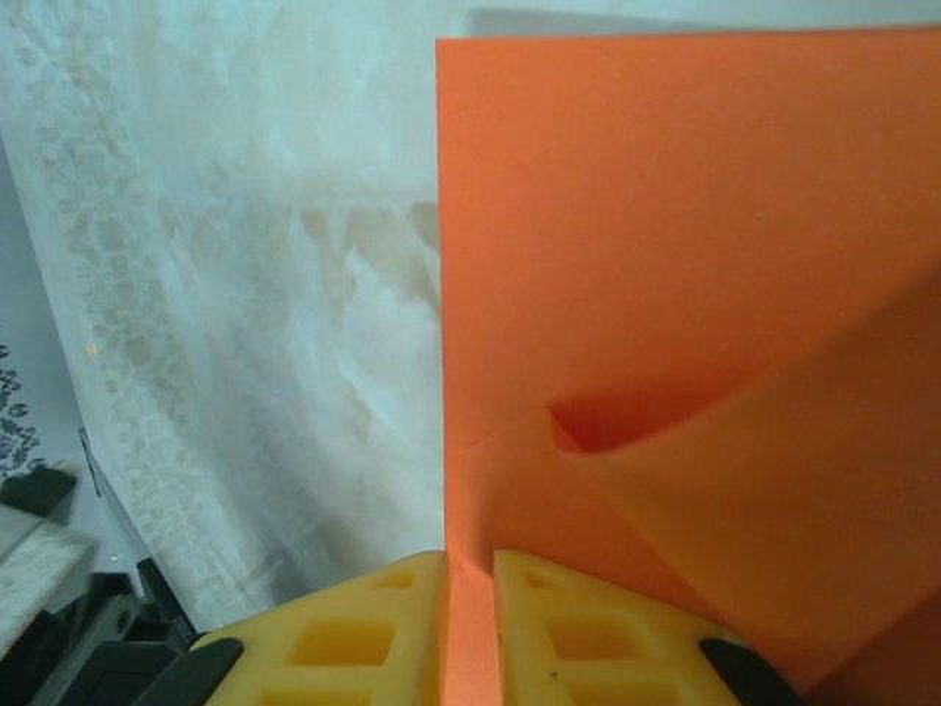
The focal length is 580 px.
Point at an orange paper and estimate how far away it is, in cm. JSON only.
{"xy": [674, 212], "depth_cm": 5.4}
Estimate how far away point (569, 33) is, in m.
0.06
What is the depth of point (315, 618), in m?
0.07
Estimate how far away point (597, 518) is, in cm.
7.2
